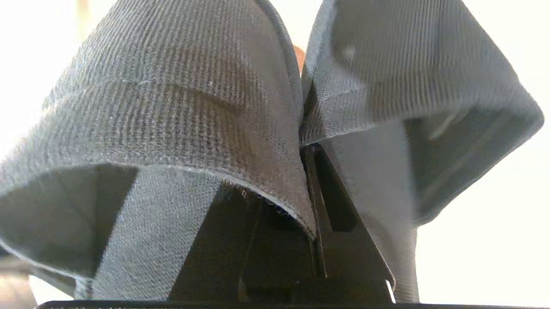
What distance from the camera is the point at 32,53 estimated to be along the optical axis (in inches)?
15.95

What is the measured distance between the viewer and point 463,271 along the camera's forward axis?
1.668 ft

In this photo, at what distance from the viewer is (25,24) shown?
0.392m

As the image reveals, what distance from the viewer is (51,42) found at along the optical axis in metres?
0.399

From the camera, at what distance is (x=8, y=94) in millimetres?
428

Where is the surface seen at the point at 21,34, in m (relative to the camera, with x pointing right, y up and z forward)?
(-0.369, 0.177, 0.396)

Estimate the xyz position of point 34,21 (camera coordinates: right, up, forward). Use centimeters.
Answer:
(-34.6, 19.2, 39.0)

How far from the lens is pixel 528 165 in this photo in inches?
17.59

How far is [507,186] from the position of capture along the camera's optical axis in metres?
0.456

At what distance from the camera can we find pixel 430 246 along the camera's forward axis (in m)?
0.493

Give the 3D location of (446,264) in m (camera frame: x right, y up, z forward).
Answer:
(0.312, -0.199, 0.503)

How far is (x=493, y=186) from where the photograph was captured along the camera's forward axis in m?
0.460
